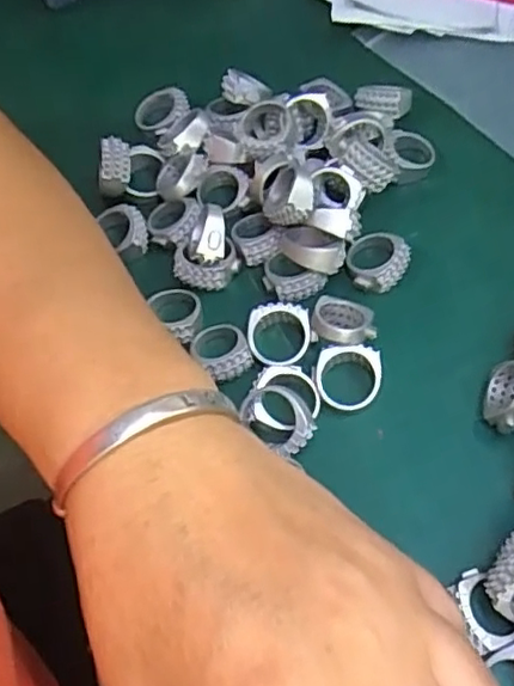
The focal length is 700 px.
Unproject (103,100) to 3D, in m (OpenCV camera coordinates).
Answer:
(-0.094, -0.149, 0.442)

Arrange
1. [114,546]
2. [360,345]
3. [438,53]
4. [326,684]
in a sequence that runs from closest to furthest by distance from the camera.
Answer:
[326,684] < [114,546] < [360,345] < [438,53]

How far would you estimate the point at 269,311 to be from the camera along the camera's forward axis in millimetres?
259

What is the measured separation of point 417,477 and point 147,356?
0.099 meters

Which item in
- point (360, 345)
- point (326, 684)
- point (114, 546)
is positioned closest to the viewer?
point (326, 684)

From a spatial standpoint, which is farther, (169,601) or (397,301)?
(397,301)

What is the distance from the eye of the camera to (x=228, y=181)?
0.298 meters

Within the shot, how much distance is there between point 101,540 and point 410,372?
0.420ft

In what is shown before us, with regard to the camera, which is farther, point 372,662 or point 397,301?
point 397,301

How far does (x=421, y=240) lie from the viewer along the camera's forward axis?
0.277 meters

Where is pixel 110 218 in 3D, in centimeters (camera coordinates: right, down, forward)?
(-6.0, -5.2, 29.8)

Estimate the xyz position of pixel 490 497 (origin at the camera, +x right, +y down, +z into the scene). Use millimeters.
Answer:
(77, 51, 224)

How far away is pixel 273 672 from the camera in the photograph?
0.488 ft

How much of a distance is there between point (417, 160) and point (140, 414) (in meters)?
0.170

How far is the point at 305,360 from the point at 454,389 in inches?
2.16

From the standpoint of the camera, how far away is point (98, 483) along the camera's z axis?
0.179m

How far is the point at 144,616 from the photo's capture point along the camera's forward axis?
0.163 meters

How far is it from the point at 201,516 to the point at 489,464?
0.361 ft

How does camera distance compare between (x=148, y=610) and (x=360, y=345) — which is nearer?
(x=148, y=610)

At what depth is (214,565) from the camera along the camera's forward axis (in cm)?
16.1

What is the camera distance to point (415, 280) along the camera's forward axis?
269mm

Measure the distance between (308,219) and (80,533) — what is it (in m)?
0.143

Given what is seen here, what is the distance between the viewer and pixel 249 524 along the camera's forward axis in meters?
0.171
